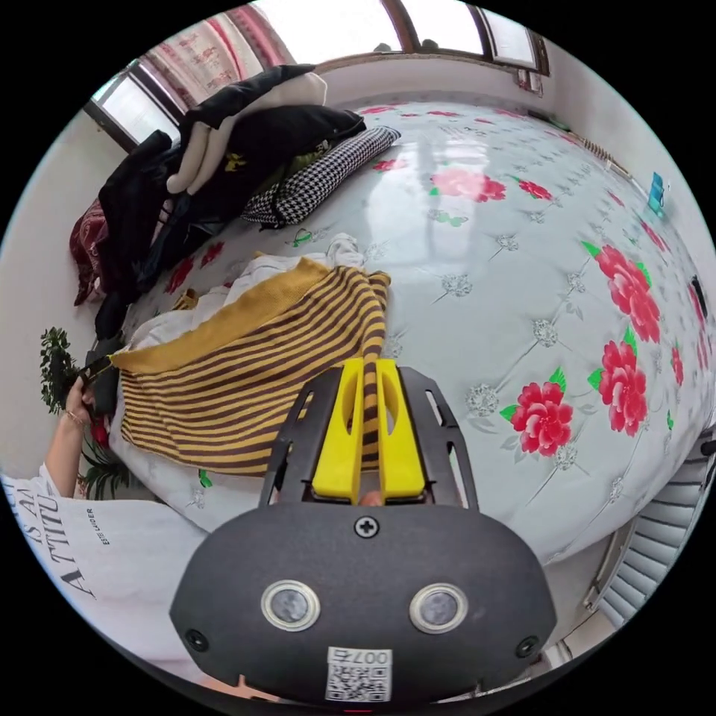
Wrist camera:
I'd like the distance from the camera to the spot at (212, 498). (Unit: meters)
About 0.171m.
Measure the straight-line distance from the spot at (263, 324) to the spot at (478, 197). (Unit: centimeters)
About 33.4cm.
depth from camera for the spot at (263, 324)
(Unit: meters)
About 0.200m.
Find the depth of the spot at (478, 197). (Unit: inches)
About 8.4in.
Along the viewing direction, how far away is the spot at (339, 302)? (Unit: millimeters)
About 187mm.
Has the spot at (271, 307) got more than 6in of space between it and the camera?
Yes.
